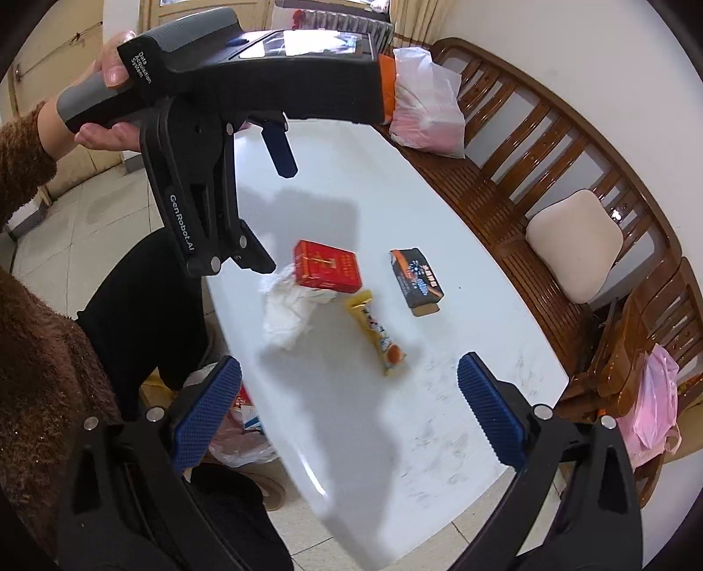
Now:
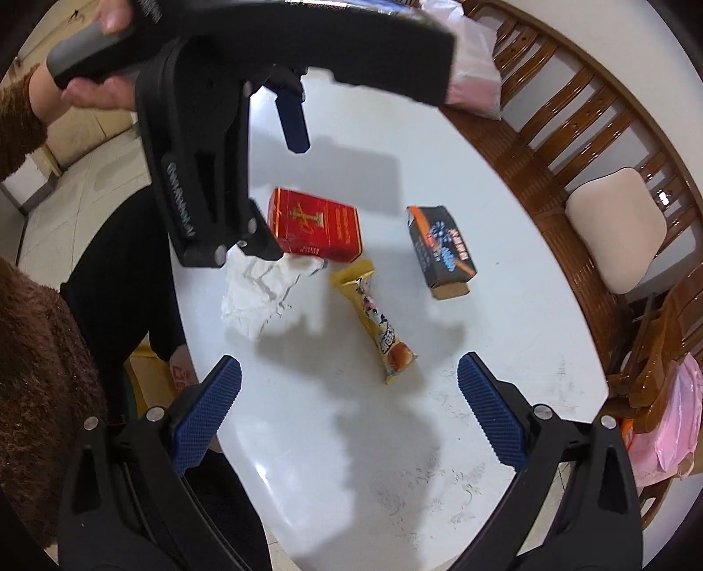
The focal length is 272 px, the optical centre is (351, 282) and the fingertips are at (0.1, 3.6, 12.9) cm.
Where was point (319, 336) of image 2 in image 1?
[336, 345]
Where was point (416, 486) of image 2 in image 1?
[417, 452]
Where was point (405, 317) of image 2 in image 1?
[396, 328]
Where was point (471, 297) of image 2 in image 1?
[441, 313]
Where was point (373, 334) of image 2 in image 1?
[375, 341]
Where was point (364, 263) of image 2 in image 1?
[365, 292]
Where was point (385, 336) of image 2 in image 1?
[384, 341]
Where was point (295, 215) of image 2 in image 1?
[316, 260]
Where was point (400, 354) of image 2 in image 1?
[394, 353]
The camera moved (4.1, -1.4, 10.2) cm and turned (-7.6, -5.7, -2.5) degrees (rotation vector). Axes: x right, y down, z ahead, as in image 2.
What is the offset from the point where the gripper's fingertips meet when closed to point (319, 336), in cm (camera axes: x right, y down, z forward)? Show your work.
Match in image 1: (336, 345)
Lens distortion: small
With the camera's turn undone = (336, 345) rotated by (7.6, 5.7, 2.5) degrees = (361, 308)
Parallax in x = 361 − 319 = 42 px
Pixels from centre = 361 − 351 = 10 px
Depth = (focal length × move right − pixels from centre × move ahead) ÷ parallax = (272 × 4.1 − 10 × 10.2) ÷ 42 = (1115.2 − 102) ÷ 42 = 1013.2 ÷ 42 = 24.1 cm
Right of the camera = (x − centre x) × depth ÷ focal length = (319 − 351) × 24.1 ÷ 272 = -2.8 cm
Down from the camera = (y − centre y) × depth ÷ focal length = (336 − 282) × 24.1 ÷ 272 = 4.8 cm
From the fingertips = (right, down, depth) − fingertips = (-2.8, 4.8, 24.1) − (0.1, 3.6, 12.9) = (-2.9, 1.2, 11.2) cm
Between the fingers? no
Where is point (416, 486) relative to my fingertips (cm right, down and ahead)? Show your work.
Match in image 1: (417, 452)
Lens distortion: too large to triangulate
Estimated depth ≈ 19.4 cm
Right of the camera ≈ 6.1 cm
Down from the camera ≈ 19.1 cm
From the fingertips = (right, down, depth) − fingertips = (6.1, 19.1, 19.4) − (0.1, 3.6, 12.9) = (6.0, 15.5, 6.5) cm
Between the fingers? no
